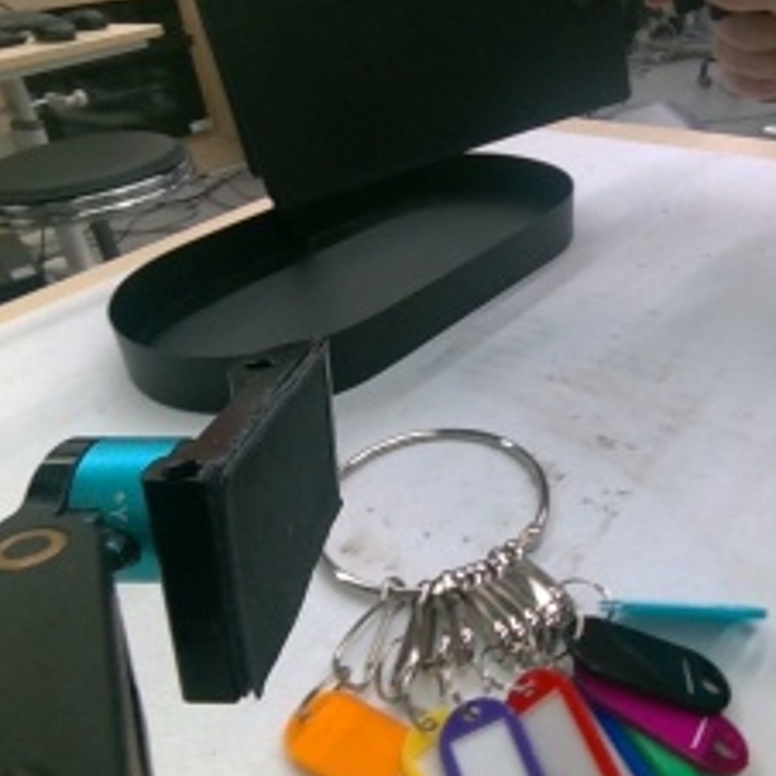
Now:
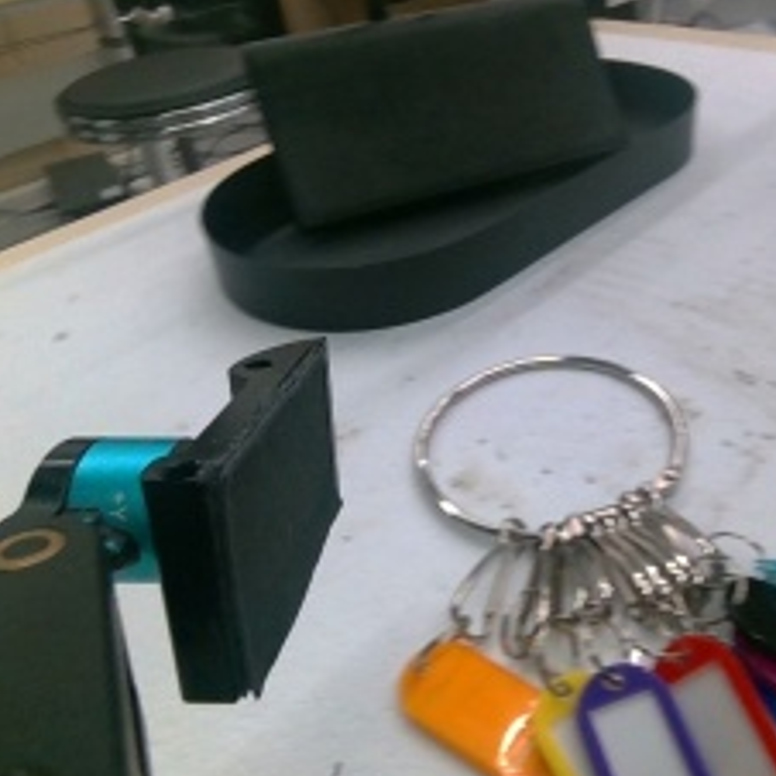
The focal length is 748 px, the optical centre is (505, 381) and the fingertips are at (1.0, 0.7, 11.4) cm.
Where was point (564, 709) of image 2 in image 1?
[430, 742]
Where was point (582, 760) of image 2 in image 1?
out of view
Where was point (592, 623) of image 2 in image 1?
[458, 665]
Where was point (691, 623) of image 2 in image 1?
[541, 659]
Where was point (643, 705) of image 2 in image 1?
[497, 733]
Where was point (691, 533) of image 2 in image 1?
[547, 582]
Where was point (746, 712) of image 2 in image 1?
[582, 732]
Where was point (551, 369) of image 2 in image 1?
[435, 441]
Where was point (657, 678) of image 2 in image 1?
[509, 708]
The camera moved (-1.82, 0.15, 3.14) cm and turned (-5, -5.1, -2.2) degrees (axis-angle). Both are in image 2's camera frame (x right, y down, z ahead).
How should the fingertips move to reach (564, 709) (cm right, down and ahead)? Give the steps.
Same point in image 1: (430, 742)
Lens distortion: small
Without the rotation = (430, 742) rotated by (5, 5.1, 2.2) degrees = (486, 661)
Disparity in x = 486 - 564 = -78 px
Pixels from centre = 486 - 505 = -19 px
Depth = (focal length * move right - pixels from centre * move ahead) / disparity = (748 * (-1.82) - (-19) * 3.14) / (-78) = (-1361.36 - (-59.66)) / (-78) = -1301.7 / (-78) = 16.7 cm
Right of the camera = (x - centre x) * depth / focal length = (564 - 505) * 16.7 / 748 = 1.3 cm
Down from the camera = (y - centre y) * depth / focal length = (709 - 381) * 16.7 / 748 = 7.3 cm
Offset = (right, down, depth) - fingertips = (1.3, 7.3, 16.7) - (1.0, 0.7, 11.4) = (0.3, 6.6, 5.3) cm
Between the fingers? no
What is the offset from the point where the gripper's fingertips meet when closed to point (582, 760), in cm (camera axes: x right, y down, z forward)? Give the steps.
Same point in image 1: out of view, so can't triangulate
Depth by eye ≈ 15.7 cm
Right of the camera = (x - centre x) * depth / focal length = (582 - 505) * 15.7 / 748 = 1.6 cm
Down from the camera = (y - centre y) * depth / focal length = (760 - 381) * 15.7 / 748 = 8.0 cm
Offset = (right, down, depth) - fingertips = (1.6, 8.0, 15.7) - (1.0, 0.7, 11.4) = (0.6, 7.3, 4.3) cm
Between the fingers? no
